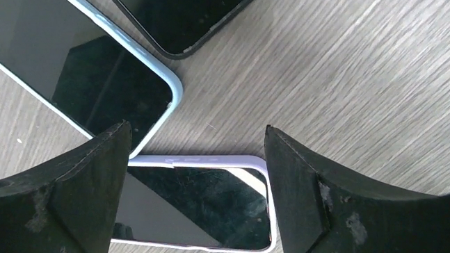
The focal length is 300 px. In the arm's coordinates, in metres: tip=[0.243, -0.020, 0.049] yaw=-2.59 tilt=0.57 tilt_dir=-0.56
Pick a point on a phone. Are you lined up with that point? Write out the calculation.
Phone: pixel (23, 18)
Spot straight below the gripper: (215, 102)
Offset right in the picture: about -0.119 m
Offset up in the picture: about 0.049 m
Picture right, in the arm's axes = (cos(yaw), sin(yaw)) = (cos(-2.59), sin(-2.59)) = (-0.852, -0.524)
Picture up, in the arm's axes = (-sin(yaw), cos(yaw)) = (0.524, -0.852)
Move = offset right * picture right + offset up * picture up = -0.119 * (-0.852, -0.524) + 0.049 * (0.524, -0.852) = (0.127, 0.021) m
Target = tip + move = (0.243, -0.020) + (0.127, 0.021) = (0.370, 0.001) m
Length of the move = sqrt(0.127^2 + 0.021^2) = 0.129 m
Lined up (within 0.02 m)? 0.129 >= 0.02, so no
